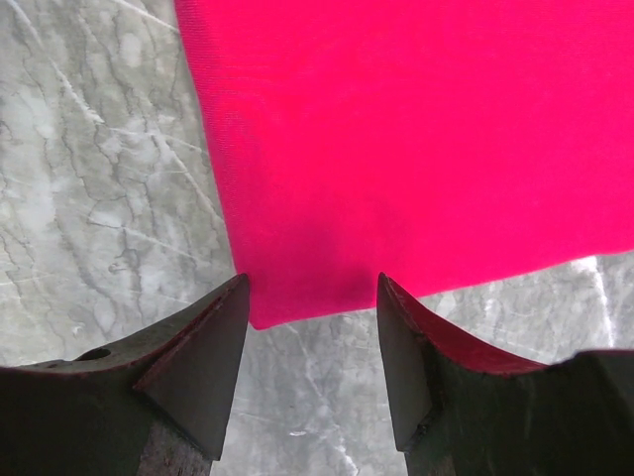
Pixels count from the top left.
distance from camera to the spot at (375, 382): 21 cm
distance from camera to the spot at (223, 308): 11 cm
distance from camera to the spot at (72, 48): 12 cm
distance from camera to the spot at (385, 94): 15 cm
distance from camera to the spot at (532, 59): 15 cm
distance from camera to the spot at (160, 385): 7 cm
